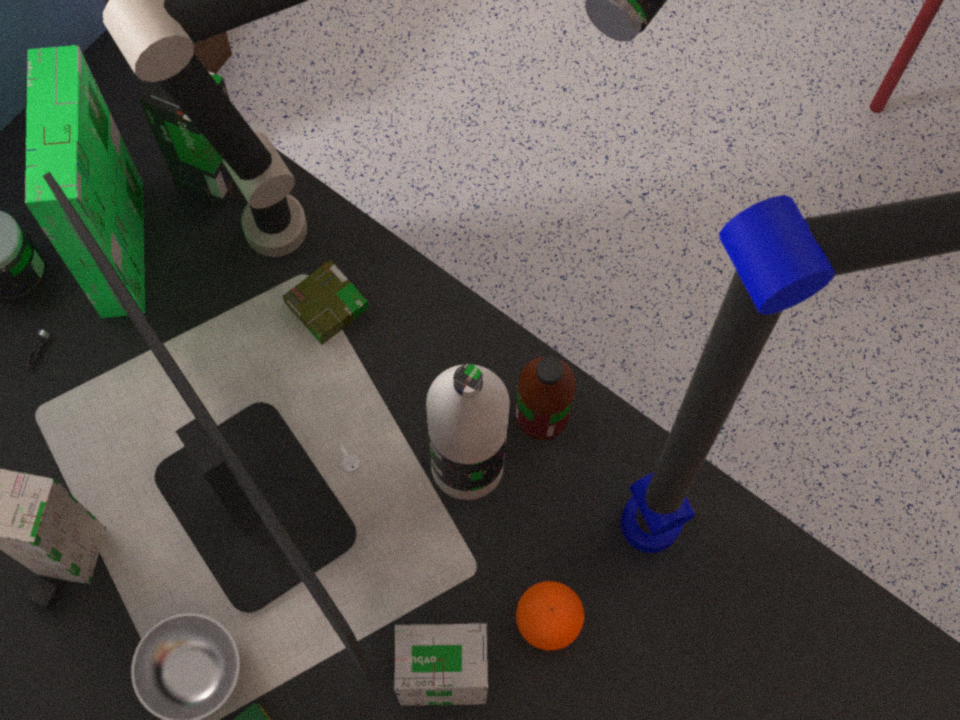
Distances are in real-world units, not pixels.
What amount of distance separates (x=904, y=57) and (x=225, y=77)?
4.319ft

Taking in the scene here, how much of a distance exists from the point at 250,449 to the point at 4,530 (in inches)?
13.10

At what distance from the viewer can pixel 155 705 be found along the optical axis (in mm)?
1505

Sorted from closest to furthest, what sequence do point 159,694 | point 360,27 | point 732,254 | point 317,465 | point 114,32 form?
point 732,254
point 114,32
point 159,694
point 317,465
point 360,27

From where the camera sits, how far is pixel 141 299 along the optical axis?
5.519ft

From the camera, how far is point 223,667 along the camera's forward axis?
1.537 metres

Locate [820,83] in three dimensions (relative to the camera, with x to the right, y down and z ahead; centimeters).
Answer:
(68.7, -55.8, 270.4)

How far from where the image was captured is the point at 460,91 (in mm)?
2689

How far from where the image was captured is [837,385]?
247.7 cm

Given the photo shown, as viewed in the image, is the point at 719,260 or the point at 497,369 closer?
the point at 497,369

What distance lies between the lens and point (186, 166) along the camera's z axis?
1.687 metres

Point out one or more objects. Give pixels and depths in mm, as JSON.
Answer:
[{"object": "bottle", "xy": [467, 430], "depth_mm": 1387}, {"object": "box", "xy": [85, 174], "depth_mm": 1445}]

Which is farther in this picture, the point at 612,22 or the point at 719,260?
the point at 719,260

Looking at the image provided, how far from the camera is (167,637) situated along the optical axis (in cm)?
154.0

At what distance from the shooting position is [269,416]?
5.383 ft

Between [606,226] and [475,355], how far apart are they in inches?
38.21

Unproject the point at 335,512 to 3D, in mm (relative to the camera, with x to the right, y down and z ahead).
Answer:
(-172, 182, 1599)

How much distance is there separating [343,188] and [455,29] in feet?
1.393
